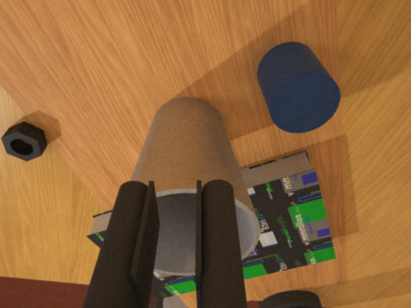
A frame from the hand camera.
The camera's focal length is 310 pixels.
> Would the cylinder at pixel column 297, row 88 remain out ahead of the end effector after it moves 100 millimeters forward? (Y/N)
N
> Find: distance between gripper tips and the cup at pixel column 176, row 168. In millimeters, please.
48
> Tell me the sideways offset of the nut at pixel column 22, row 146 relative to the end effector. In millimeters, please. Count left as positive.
+133
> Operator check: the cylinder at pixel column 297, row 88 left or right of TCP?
right
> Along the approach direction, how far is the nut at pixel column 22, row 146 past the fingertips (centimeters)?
12.4
